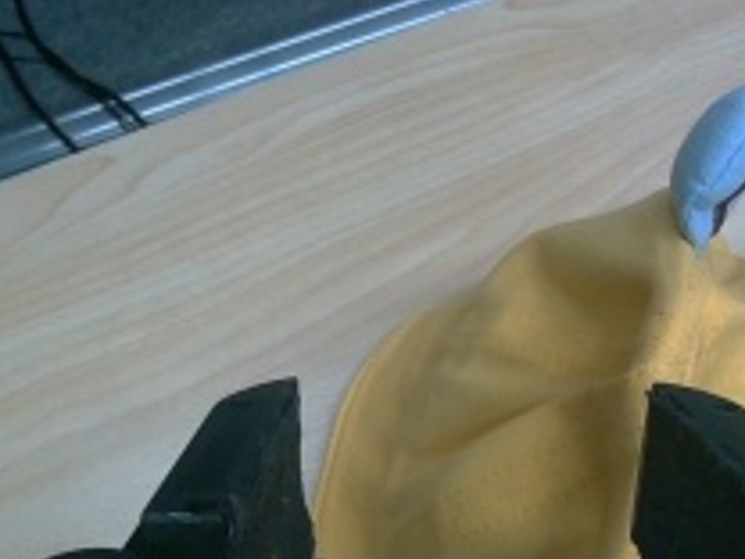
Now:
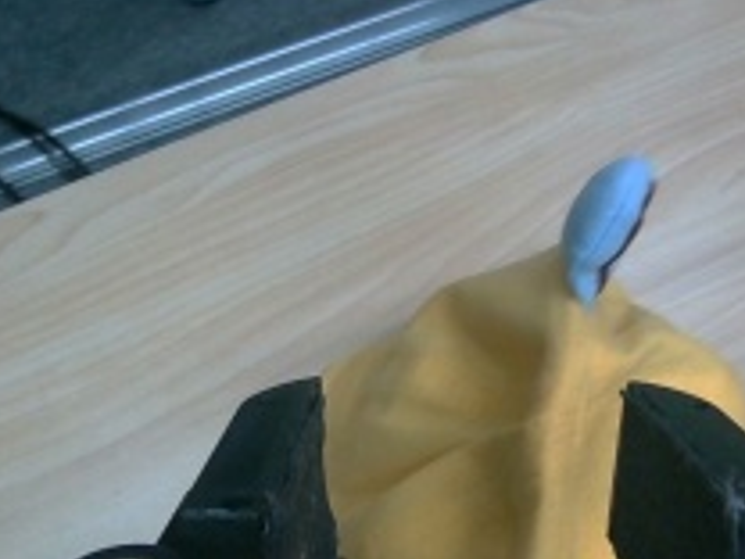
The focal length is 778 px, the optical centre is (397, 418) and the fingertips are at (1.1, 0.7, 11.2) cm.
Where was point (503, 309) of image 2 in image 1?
[600, 254]
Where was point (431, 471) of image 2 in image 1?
[512, 428]
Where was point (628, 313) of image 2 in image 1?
[739, 265]
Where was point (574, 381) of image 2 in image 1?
[686, 328]
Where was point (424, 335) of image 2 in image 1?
[507, 285]
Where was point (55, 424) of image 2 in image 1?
[116, 372]
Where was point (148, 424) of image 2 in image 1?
[209, 377]
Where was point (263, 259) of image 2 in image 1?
[336, 210]
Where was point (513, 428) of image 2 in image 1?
[611, 381]
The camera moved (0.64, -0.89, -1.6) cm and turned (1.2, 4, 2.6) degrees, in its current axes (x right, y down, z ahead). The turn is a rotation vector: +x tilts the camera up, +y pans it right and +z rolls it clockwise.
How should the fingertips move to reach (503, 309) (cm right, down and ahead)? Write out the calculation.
Match in image 1: (600, 254)
Lens distortion: small
Without the rotation = (600, 254) rotated by (-1.2, -4, -2.6) degrees = (535, 266)
Shift in y = 266 - 309 = -43 px
Pixels from centre = 266 - 418 = -152 px
Depth = (focal length · move down - pixels from centre · move ahead) / shift = (778 · (-0.89) - (-152) · (-1.6)) / (-43) = (-692.42 - 243.2) / (-43) = -935.62 / (-43) = 21.8 cm
Right of the camera = (x - centre x) · depth / focal length = (503 - 397) · 21.8 / 778 = 3.0 cm
Down from the camera = (y - centre y) · depth / focal length = (309 - 418) · 21.8 / 778 = -3.1 cm
Offset = (right, down, depth) - fingertips = (3.0, -3.1, 21.8) - (1.1, 0.7, 11.2) = (1.9, -3.8, 10.6) cm
If I closed now, would that point be between the fingertips? no
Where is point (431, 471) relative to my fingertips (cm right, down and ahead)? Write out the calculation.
Match in image 1: (512, 428)
Lens distortion: small
Without the rotation = (512, 428) rotated by (-1.2, -4, -2.6) degrees = (458, 440)
Shift in y = 440 - 471 = -31 px
Pixels from centre = 440 - 418 = 22 px
Depth = (focal length · move down - pixels from centre · move ahead) / shift = (778 · (-0.89) - 22 · (-1.6)) / (-31) = (-692.42 - (-35.2)) / (-31) = -657.22 / (-31) = 21.2 cm
Right of the camera = (x - centre x) · depth / focal length = (431 - 397) · 21.2 / 778 = 0.9 cm
Down from the camera = (y - centre y) · depth / focal length = (471 - 418) · 21.2 / 778 = 1.4 cm
Offset = (right, down, depth) - fingertips = (0.9, 1.4, 21.2) - (1.1, 0.7, 11.2) = (-0.2, 0.7, 10.0) cm
If I closed now, would that point be between the fingertips? no
